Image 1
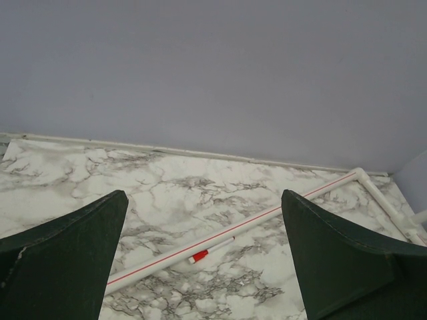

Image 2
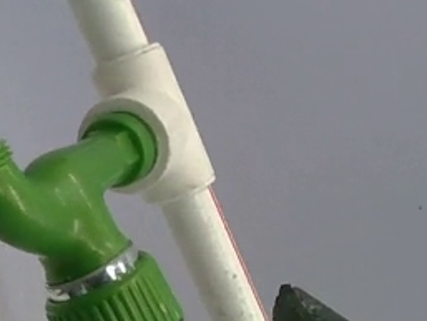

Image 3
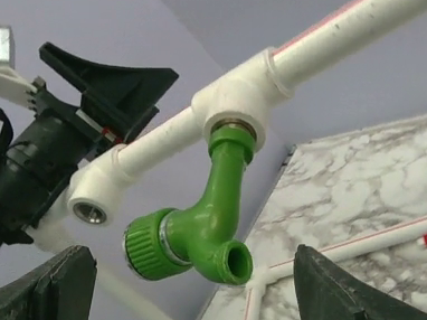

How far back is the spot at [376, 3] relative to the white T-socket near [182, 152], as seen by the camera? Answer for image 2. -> 41.6 centimeters.
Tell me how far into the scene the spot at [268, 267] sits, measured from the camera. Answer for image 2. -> 68.7 centimeters.
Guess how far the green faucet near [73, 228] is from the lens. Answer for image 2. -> 18.1 centimeters.
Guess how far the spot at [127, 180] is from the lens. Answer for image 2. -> 23.4 centimeters.
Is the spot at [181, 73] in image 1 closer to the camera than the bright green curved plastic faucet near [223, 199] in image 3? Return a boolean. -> False
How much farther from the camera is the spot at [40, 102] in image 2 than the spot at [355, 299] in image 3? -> 69.0 centimeters.
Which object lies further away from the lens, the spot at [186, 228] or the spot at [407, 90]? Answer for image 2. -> The spot at [407, 90].
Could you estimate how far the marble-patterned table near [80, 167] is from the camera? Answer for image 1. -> 54.4 centimeters.
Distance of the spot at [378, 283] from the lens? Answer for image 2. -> 65.7 centimeters.
